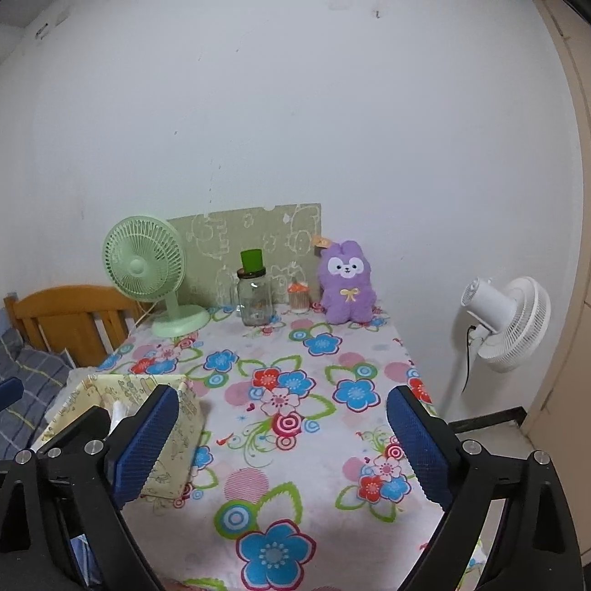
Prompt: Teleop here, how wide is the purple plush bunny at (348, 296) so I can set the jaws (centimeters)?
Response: The purple plush bunny at (348, 296): about 12 centimeters.

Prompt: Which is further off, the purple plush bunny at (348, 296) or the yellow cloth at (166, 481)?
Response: The purple plush bunny is farther.

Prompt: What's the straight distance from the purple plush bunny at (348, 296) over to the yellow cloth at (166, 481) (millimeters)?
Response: About 543 millimeters, straight-line.

